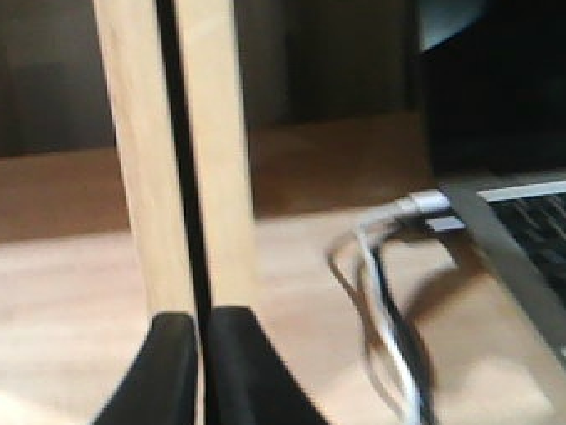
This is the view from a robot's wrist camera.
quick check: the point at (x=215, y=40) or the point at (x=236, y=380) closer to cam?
The point at (x=236, y=380).

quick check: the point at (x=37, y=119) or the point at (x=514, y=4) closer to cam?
The point at (x=514, y=4).

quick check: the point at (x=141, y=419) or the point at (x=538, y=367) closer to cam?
The point at (x=141, y=419).

